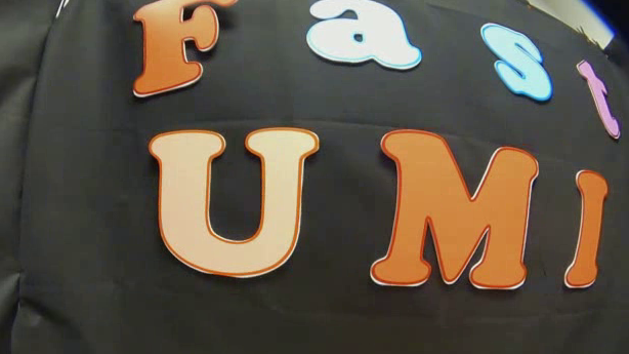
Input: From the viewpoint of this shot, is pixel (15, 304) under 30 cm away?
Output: no
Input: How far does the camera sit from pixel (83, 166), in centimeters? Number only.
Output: 56.3
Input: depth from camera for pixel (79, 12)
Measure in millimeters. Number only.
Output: 632
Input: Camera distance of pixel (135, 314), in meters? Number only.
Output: 0.554
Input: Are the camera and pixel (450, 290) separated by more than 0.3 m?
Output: yes
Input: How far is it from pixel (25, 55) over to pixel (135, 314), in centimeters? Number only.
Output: 76.8
